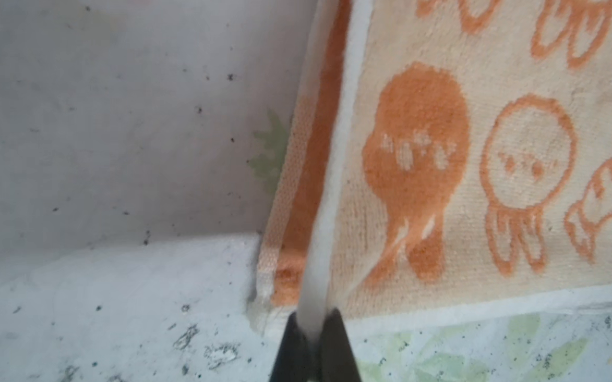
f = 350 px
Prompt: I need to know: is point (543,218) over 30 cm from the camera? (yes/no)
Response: no

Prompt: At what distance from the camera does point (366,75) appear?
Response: 10.3 cm

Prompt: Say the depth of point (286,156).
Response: 11.1 cm

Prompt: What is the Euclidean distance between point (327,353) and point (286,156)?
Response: 5.3 cm

